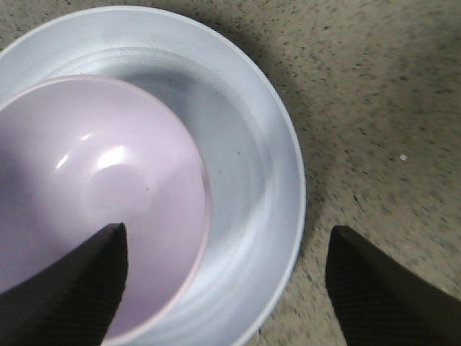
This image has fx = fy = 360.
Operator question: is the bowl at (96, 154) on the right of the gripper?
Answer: no
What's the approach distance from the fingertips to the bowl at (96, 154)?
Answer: The bowl at (96, 154) is 11.3 cm ahead.
